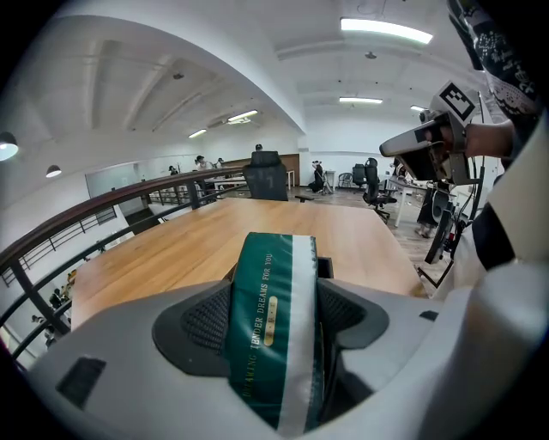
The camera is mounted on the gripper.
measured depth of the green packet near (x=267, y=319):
0.07 metres
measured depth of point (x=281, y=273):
0.09 metres
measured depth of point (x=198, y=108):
3.31 metres
